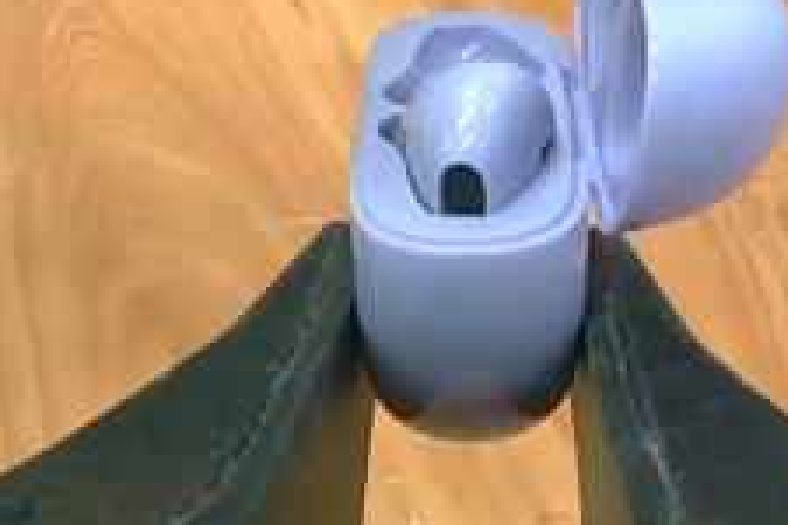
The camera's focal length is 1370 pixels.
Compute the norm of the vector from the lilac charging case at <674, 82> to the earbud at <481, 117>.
17mm
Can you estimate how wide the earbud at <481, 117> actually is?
13mm
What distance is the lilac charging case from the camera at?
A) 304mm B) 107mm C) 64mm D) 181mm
B
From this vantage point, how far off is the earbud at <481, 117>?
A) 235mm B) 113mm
B
